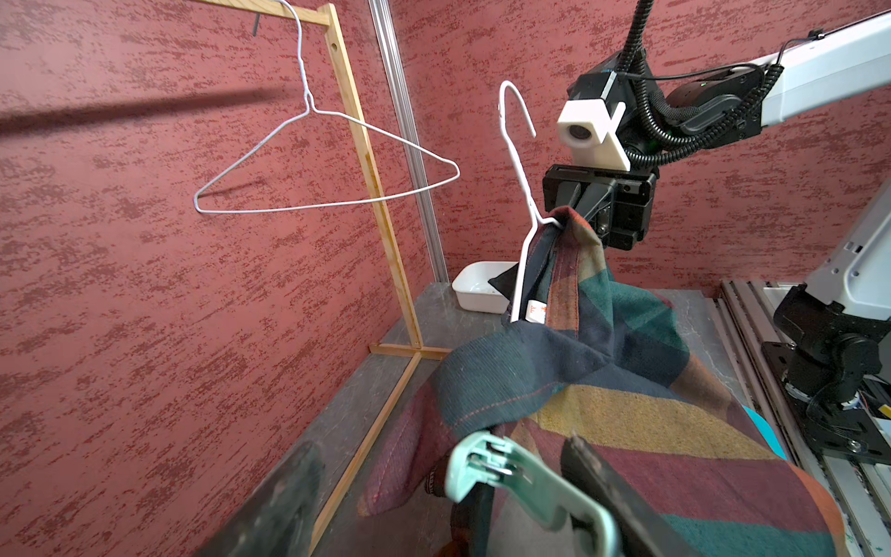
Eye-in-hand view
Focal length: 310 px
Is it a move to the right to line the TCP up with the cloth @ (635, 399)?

yes

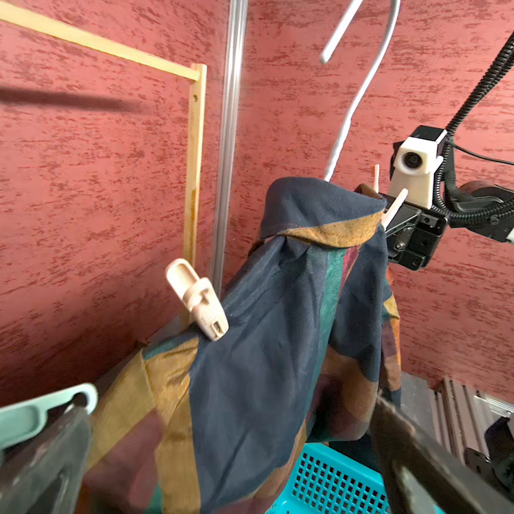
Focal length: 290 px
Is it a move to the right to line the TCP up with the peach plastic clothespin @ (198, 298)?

no

